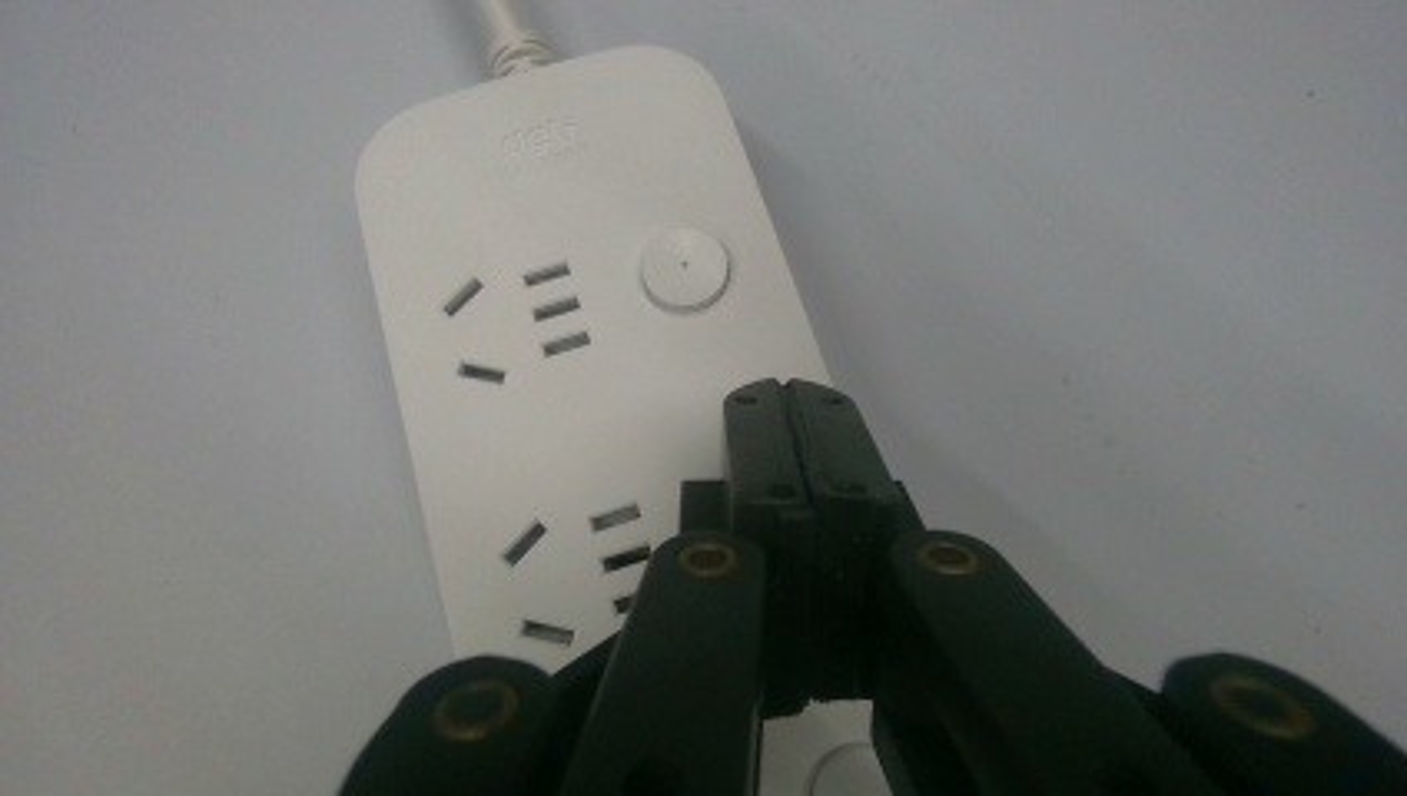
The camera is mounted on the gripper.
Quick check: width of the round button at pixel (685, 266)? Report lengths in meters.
0.014 meters
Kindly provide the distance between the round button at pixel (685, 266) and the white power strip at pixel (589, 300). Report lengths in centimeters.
1.6 centimeters
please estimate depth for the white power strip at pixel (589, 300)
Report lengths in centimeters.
11.7 centimeters
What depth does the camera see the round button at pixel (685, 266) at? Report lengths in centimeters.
11.7 centimeters
